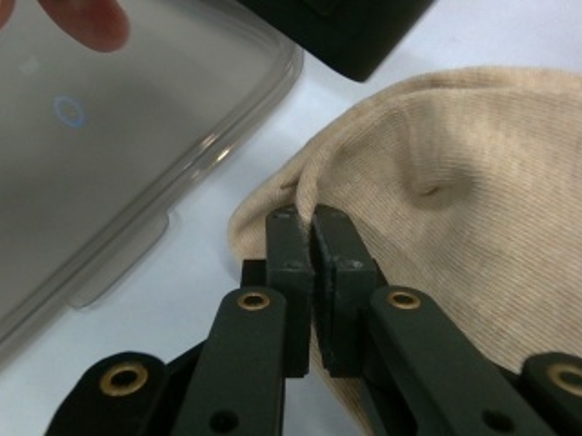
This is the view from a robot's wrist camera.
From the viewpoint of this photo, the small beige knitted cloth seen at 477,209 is 4 inches away.
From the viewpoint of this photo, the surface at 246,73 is 7 inches away.
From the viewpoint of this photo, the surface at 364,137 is 4 inches away.
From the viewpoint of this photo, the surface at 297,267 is 3 inches away.
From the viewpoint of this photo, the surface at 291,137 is 6 inches away.
